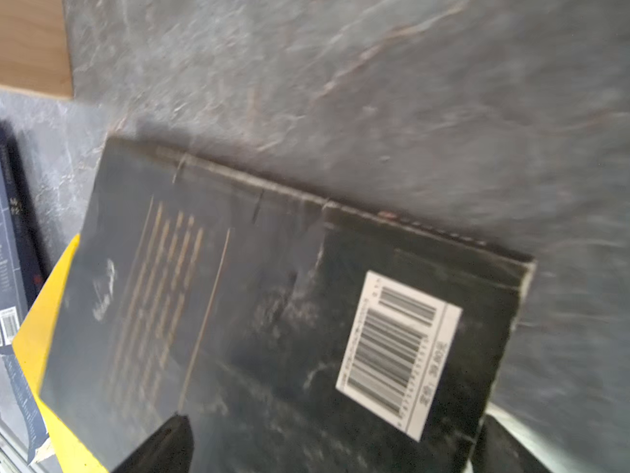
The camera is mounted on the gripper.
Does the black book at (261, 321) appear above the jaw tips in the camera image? Yes.
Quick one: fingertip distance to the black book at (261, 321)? Approximately 4.6 cm.
